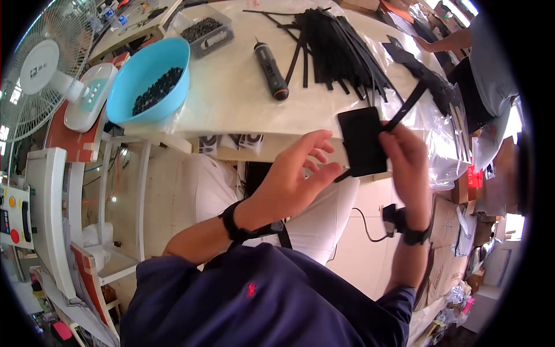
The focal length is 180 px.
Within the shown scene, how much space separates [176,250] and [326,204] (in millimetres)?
448

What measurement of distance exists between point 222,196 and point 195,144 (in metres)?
0.320

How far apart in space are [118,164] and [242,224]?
1.469 meters

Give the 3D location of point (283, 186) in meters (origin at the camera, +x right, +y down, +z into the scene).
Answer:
(0.031, 0.018, 0.215)

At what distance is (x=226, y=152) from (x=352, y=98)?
50.5 centimetres

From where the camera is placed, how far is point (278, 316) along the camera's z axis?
0.575 ft

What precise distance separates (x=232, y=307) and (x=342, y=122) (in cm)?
28.4

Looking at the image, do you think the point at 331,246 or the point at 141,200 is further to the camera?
the point at 141,200

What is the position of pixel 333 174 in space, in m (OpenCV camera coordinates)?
(0.089, 0.002, 0.198)

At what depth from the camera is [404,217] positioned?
0.210m

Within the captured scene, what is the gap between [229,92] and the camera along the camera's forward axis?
0.354 meters

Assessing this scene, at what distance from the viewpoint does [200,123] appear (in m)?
0.356

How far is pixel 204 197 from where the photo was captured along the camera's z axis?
541 millimetres

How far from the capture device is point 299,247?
19.32 inches

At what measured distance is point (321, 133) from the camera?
23.4 cm

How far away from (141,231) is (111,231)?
1.688 feet

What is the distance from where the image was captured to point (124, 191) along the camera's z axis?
1.187 m

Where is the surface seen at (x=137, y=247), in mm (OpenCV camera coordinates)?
(-790, 492, 885)

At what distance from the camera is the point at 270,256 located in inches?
13.17
